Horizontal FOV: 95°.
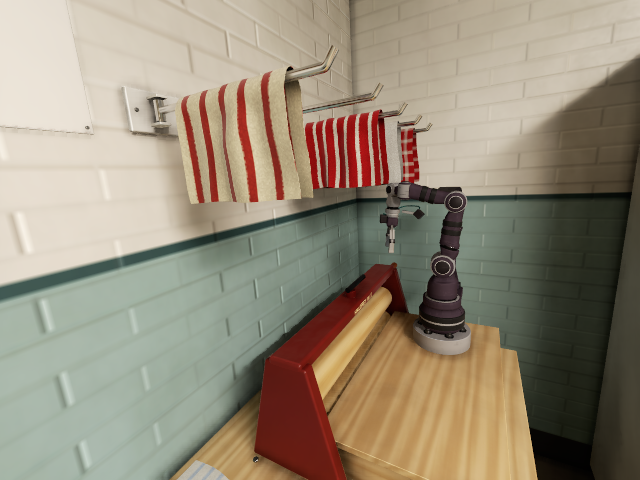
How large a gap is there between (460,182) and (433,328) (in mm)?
736

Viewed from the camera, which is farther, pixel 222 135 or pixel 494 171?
pixel 494 171

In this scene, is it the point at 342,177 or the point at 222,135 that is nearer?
the point at 222,135

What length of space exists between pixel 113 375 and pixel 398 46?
1.546 m

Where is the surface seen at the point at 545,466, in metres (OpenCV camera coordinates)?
(1.030, 1.035, 1.344)

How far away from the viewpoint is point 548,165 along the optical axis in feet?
3.785

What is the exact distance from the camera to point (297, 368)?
1.884ft

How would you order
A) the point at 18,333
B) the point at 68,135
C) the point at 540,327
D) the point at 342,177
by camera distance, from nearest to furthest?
the point at 18,333, the point at 68,135, the point at 342,177, the point at 540,327

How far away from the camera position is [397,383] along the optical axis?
0.762 meters

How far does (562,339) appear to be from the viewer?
125.4 centimetres

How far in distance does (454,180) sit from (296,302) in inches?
34.80

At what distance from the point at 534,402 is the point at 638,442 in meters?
0.452

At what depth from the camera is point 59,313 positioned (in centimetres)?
47.9

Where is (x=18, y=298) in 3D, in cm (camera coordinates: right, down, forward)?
(-44.7, 8.7, 43.6)

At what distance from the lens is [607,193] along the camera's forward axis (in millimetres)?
1089

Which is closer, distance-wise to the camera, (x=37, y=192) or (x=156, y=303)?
(x=37, y=192)

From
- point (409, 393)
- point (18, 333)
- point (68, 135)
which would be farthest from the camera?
point (409, 393)

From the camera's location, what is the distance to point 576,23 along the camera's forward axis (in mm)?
1034

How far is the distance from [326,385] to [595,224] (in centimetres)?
119.7

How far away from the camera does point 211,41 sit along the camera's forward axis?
71.4 cm

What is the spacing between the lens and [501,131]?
1.203m

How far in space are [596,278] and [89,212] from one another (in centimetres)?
163.2

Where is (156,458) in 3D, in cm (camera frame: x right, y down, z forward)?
(-35.5, 47.5, 63.9)
